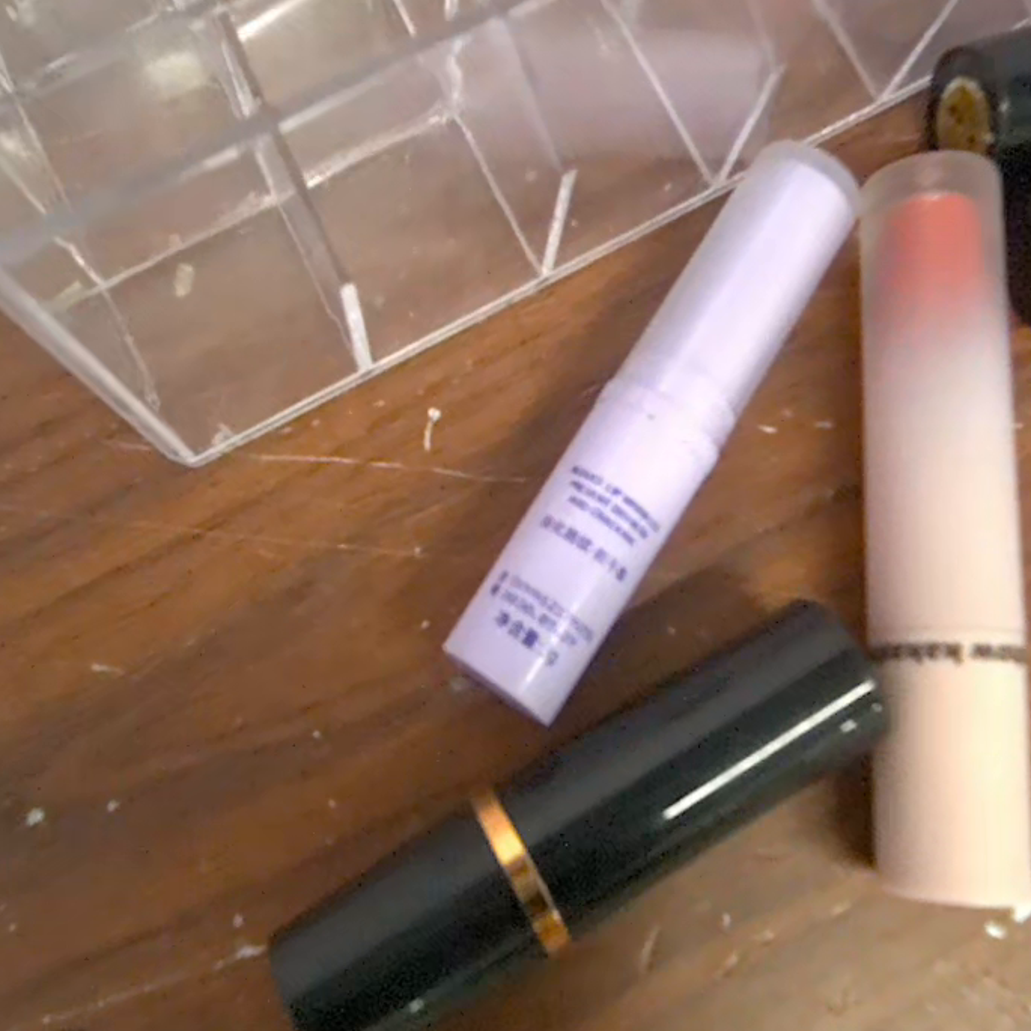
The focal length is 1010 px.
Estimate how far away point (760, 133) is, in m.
0.146
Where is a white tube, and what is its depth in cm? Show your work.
Location: (641, 453)
Edge pixels: (493, 690), (829, 156)
Span in pixels = √((829 - 493)² + (690 - 156)²) = 631 px
Actual span ≈ 8.4 cm
Depth = focal length · actual span / span in pixels = 1010 · 8.4 / 631 = 13.4 cm
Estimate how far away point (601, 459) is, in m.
0.133
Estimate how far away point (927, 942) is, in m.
0.139
